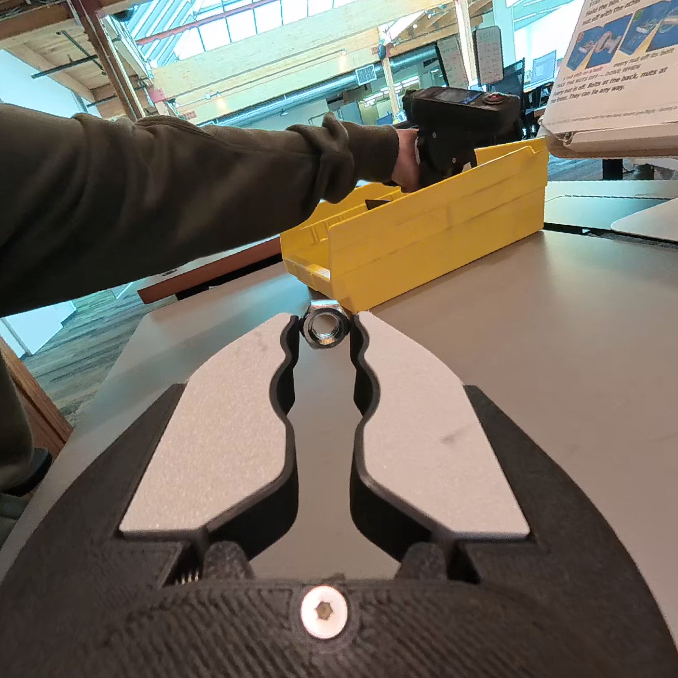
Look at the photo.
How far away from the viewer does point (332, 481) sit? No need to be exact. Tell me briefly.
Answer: Roughly 9 inches from the viewpoint.
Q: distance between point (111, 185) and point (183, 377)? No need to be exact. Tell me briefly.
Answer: Straight line: 8 inches.
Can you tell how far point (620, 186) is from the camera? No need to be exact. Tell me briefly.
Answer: Maybe 21 inches.
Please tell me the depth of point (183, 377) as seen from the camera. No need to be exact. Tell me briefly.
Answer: 17 inches, roughly.
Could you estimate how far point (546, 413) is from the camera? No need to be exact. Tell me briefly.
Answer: The depth is 9 inches.
